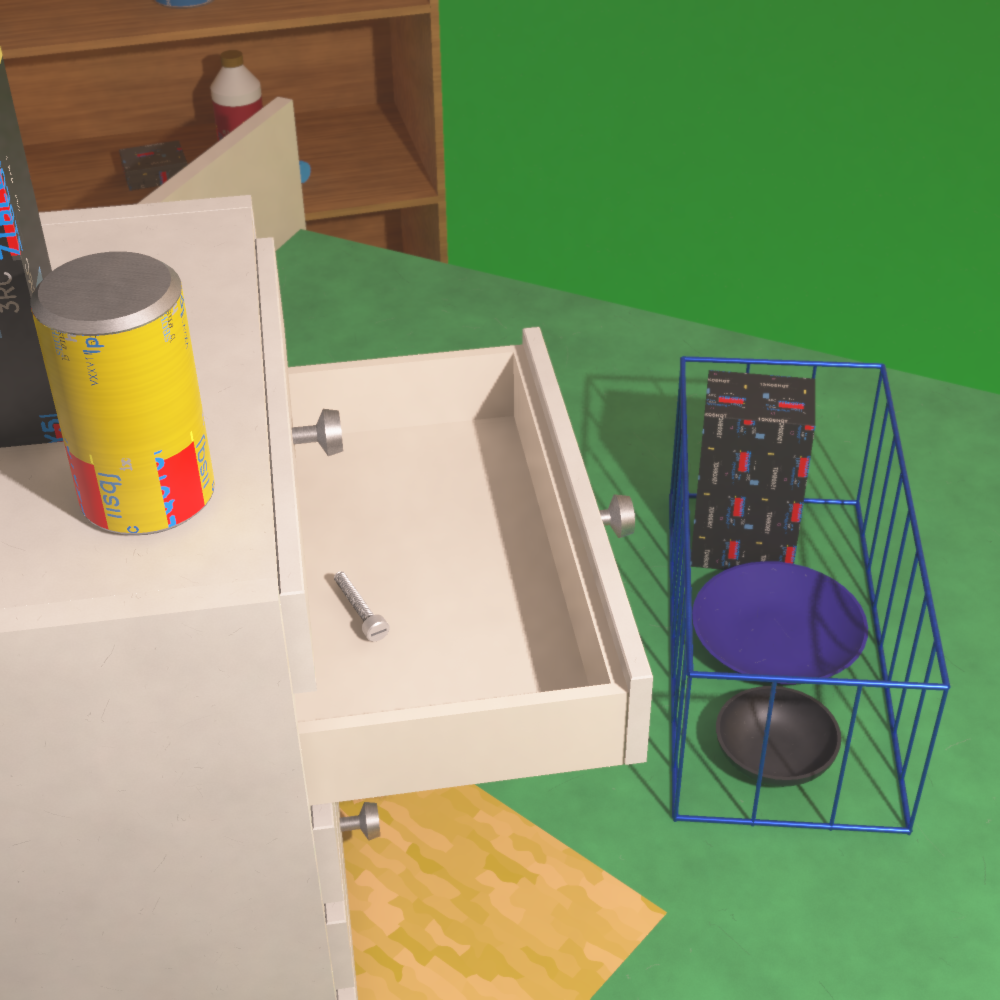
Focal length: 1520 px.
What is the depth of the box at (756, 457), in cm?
140.0
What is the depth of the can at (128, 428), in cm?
70.9
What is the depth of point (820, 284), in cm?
288.3
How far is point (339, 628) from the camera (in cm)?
92.5
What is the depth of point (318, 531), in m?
0.99
